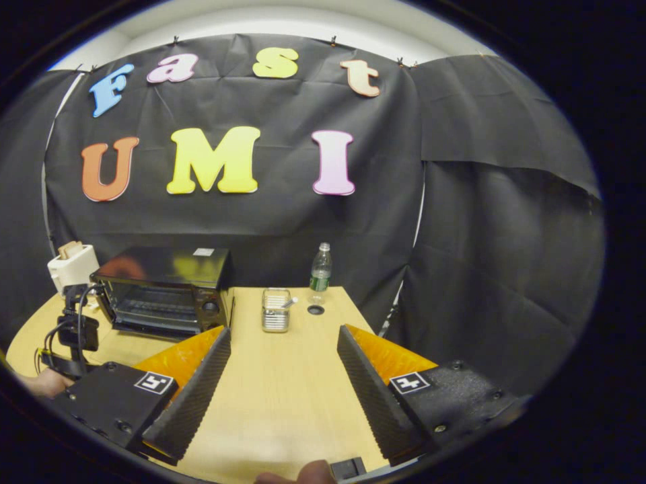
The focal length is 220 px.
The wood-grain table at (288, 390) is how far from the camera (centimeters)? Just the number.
35.1

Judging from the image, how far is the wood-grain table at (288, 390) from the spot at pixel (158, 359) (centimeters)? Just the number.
40.3

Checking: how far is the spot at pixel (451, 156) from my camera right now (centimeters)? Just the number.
70.4

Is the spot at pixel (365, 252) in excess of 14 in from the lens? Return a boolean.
true

